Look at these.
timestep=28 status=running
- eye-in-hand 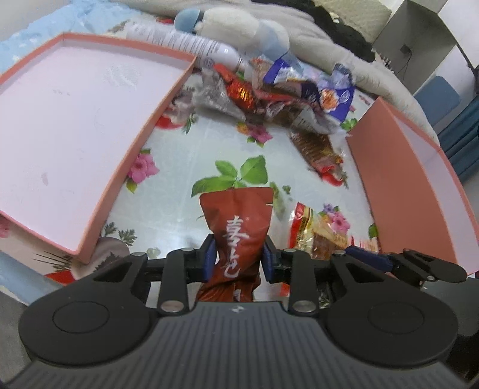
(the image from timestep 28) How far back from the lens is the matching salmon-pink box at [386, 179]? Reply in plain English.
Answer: The depth of the matching salmon-pink box at [386, 179] is 0.309m.
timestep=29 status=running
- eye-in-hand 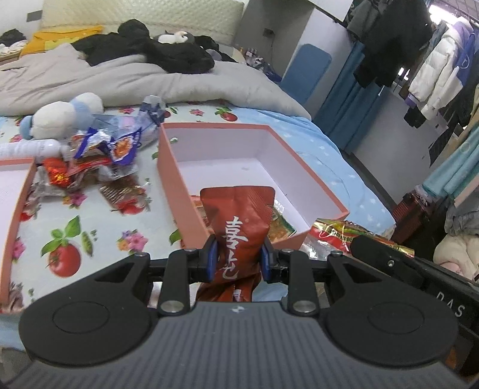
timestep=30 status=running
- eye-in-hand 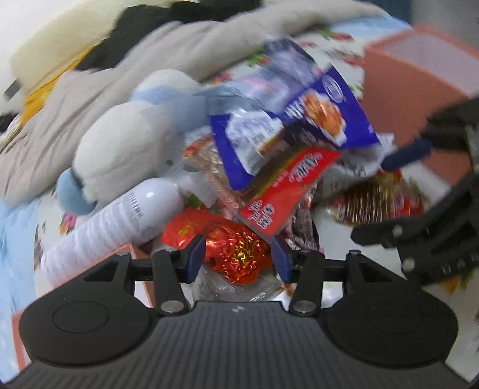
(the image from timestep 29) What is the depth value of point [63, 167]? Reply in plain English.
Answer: The z-distance from the camera to point [63, 167] is 0.395m.
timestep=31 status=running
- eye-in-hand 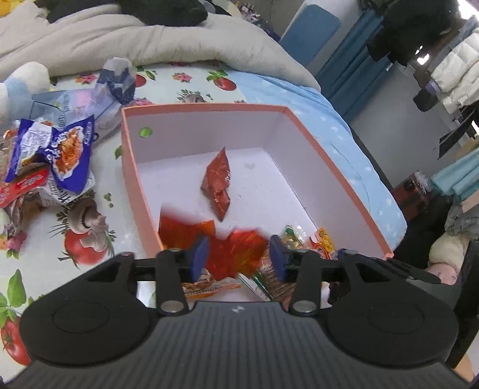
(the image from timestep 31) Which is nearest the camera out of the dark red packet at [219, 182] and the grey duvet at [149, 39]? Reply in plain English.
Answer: Looking at the dark red packet at [219, 182] and the grey duvet at [149, 39], what sits nearer the lens is the dark red packet.
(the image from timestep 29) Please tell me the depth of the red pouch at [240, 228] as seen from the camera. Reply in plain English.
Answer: Relative to the camera, the red pouch at [240, 228] sits at a depth of 0.129m.
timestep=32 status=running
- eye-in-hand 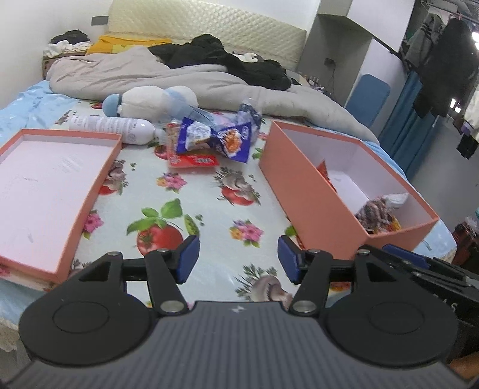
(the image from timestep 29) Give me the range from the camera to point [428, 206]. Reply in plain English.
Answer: Point [428, 206] has a depth from the camera of 1.310m.
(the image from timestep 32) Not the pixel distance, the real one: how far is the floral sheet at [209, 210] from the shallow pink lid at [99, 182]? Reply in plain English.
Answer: Measured point to point, the floral sheet at [209, 210] and the shallow pink lid at [99, 182] are 0.205m apart.
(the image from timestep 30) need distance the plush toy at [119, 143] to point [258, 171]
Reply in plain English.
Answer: A straight line from the plush toy at [119, 143] to point [258, 171] would be 0.146m long.
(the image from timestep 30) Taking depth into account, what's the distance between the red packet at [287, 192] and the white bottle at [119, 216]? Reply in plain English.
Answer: The vector from the red packet at [287, 192] to the white bottle at [119, 216] has a length of 0.166m.
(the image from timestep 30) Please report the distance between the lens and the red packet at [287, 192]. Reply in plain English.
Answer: The estimated depth of the red packet at [287, 192] from the camera is 0.195m.
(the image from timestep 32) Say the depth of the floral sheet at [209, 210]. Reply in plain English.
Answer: The depth of the floral sheet at [209, 210] is 0.390m.
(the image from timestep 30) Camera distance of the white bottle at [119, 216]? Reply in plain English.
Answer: The white bottle at [119, 216] has a depth from the camera of 0.205m.
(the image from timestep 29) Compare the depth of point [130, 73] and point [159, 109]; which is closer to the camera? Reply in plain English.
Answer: Of point [130, 73] and point [159, 109], the one in front from the camera's view is point [159, 109].
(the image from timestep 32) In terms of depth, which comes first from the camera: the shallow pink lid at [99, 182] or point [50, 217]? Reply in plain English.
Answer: The shallow pink lid at [99, 182] and point [50, 217] differ in depth, and the closer of them is point [50, 217].
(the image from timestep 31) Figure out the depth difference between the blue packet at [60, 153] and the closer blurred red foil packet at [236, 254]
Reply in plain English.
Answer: Behind the blurred red foil packet at [236, 254], at a greater camera distance, sits the blue packet at [60, 153], by 0.091m.
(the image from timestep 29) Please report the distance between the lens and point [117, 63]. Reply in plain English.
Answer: In camera coordinates, point [117, 63] has a depth of 0.689m.
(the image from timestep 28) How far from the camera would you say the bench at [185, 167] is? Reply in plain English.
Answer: Looking through the camera, the bench at [185, 167] is about 0.247m away.
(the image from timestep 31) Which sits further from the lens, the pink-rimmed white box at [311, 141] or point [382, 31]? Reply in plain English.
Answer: Of point [382, 31] and the pink-rimmed white box at [311, 141], the more distant from the viewpoint is point [382, 31].
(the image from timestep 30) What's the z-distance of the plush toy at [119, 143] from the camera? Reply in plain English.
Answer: The camera sees the plush toy at [119, 143] at a depth of 0.205m.
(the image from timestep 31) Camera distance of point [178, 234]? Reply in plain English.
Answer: Point [178, 234] lies at roughly 0.179m from the camera.
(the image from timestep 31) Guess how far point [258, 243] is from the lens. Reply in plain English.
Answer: Seen from the camera, point [258, 243] lies at a depth of 0.157m.
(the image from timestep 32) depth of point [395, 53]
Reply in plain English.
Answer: The camera sees point [395, 53] at a depth of 1.537m.
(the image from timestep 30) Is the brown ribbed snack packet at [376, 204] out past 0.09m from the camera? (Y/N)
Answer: Y
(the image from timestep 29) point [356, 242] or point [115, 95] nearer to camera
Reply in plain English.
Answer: Of point [356, 242] and point [115, 95], the lower depth value goes to point [356, 242].
